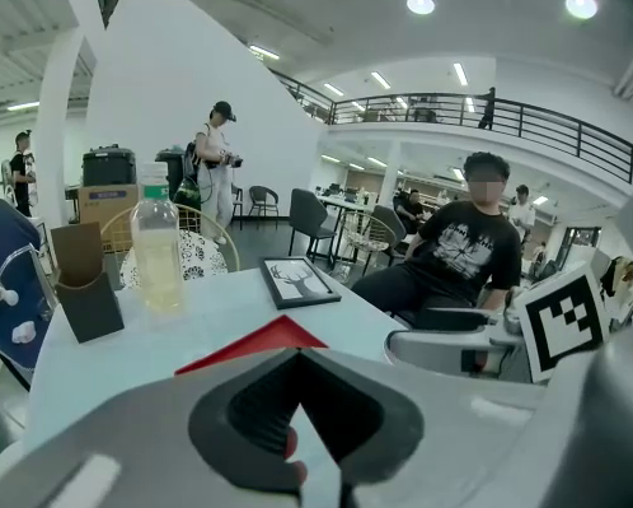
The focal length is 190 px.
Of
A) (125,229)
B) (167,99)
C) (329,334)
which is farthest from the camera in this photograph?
(167,99)

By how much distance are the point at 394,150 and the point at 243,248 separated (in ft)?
12.518

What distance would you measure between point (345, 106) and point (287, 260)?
554.3cm

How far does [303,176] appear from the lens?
358.4cm

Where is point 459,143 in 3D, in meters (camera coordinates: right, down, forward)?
(2.659, -1.995, 2.852)

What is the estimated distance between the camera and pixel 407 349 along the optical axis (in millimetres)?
155

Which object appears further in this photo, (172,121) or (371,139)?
(371,139)

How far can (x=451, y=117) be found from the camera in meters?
3.027

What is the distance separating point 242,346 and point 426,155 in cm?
523.7

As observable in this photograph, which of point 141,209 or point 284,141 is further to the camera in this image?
point 284,141

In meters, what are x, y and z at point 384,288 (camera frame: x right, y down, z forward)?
(0.310, 0.155, 0.854)

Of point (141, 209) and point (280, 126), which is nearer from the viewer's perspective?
point (141, 209)

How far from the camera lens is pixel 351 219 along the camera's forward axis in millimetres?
2078

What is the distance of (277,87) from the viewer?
8.326ft

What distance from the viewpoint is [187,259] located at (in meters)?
0.659

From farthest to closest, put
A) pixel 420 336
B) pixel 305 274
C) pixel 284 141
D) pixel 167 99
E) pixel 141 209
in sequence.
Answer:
pixel 284 141
pixel 167 99
pixel 305 274
pixel 141 209
pixel 420 336

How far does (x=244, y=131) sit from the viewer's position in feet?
8.201

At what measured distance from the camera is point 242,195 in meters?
2.778

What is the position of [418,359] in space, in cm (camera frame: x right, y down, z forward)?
(9.1, 9.2, 14.8)

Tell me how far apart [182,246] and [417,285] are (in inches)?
41.40

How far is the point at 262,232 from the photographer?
277.2 cm

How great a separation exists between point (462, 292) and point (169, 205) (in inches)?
41.90

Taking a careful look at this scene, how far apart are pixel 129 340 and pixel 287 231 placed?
2.959 metres
